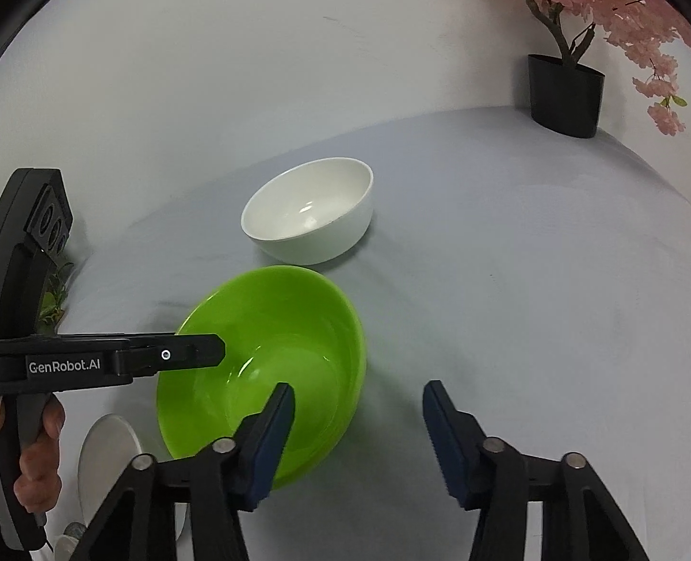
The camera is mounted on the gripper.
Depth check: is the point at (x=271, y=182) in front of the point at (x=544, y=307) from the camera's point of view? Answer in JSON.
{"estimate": false}

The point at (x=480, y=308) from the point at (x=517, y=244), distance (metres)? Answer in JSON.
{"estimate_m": 0.085}

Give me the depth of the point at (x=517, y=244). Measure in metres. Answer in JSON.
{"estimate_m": 0.233}

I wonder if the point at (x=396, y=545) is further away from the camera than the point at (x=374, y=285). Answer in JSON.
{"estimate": false}

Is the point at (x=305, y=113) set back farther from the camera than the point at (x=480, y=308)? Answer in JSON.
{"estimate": true}

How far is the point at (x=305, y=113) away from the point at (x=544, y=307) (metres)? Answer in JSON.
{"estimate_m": 0.489}

